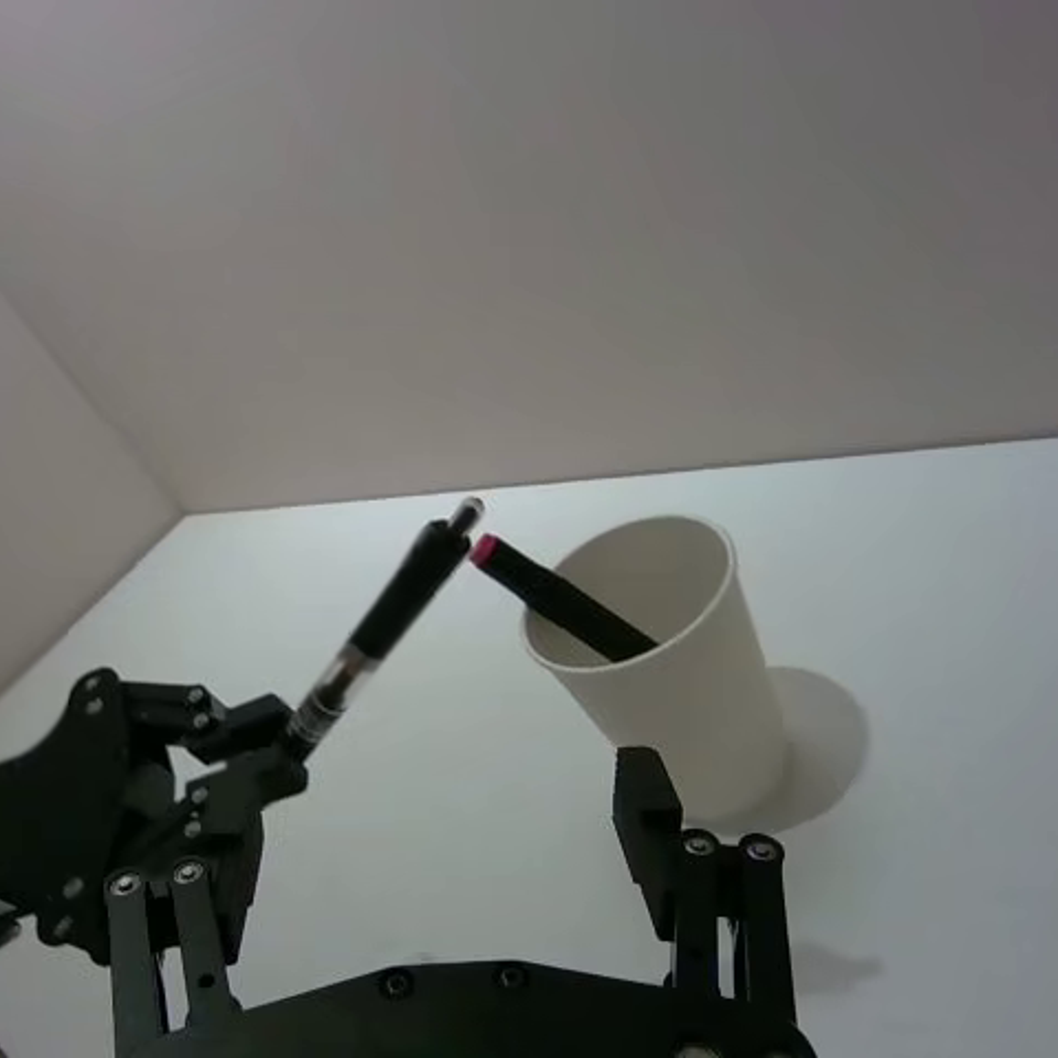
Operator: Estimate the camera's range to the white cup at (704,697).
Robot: The white cup at (704,697) sits about 32.2 centimetres away.
